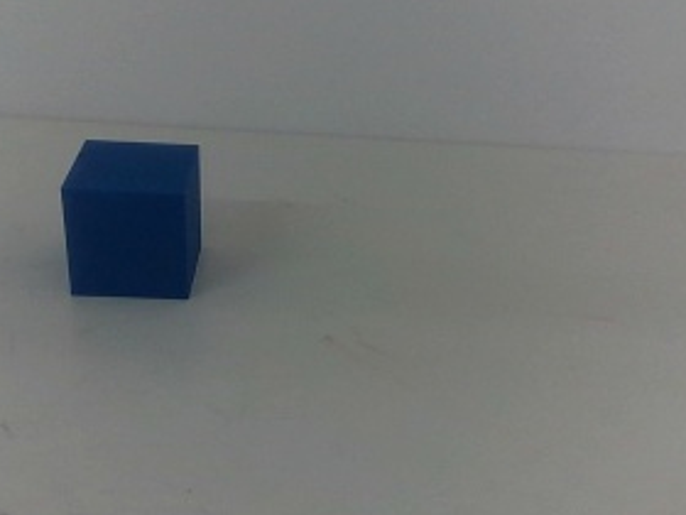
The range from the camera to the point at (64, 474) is 36.3 centimetres.
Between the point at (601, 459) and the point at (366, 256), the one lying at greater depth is the point at (366, 256).
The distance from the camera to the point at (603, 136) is 64.7 centimetres.
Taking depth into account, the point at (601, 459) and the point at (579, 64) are 30.3 centimetres apart.
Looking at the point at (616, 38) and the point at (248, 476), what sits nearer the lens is the point at (248, 476).
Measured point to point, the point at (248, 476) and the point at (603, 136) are 36.3 centimetres apart.
